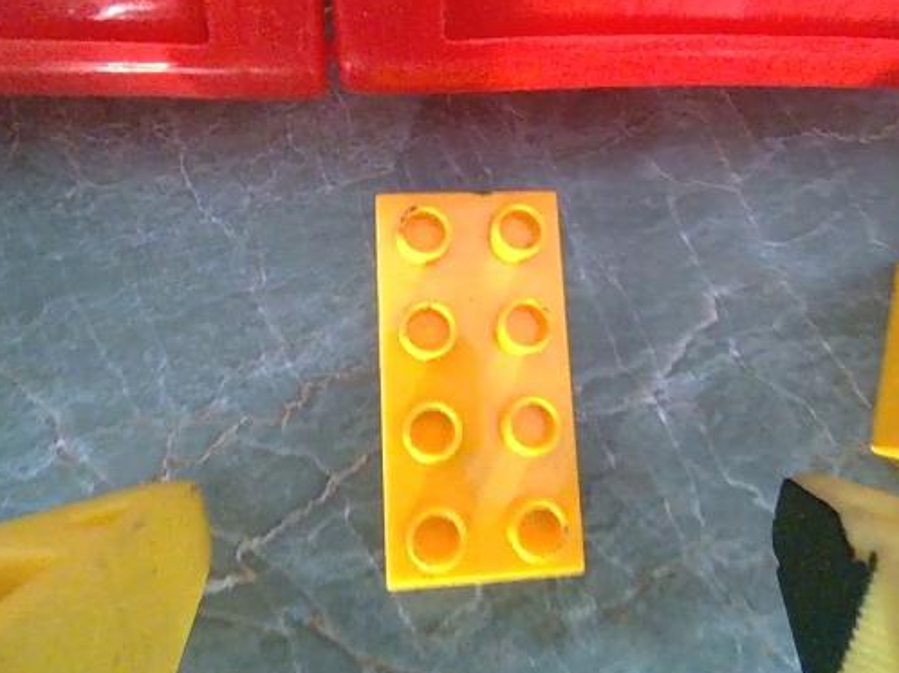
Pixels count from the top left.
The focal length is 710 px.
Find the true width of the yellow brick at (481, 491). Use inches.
1.2 inches.
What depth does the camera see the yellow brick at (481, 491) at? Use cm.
11.3 centimetres.
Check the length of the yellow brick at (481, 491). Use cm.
6.2 centimetres.
